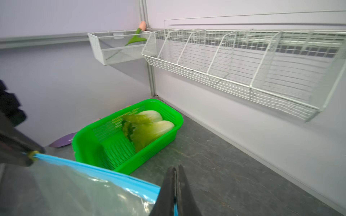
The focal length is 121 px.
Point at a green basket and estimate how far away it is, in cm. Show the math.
Pixel: (174, 114)
Edges: (116, 111), (141, 165)
Size in pixels = √((141 - 116)² + (165 - 111)²) = 60 px
Real size ≈ 25.0 cm
Depth = focal length · real size / size in pixels = 121 · 25.0 / 60 = 50.4 cm
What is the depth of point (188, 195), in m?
0.068
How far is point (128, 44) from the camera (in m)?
0.633
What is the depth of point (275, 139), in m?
0.410
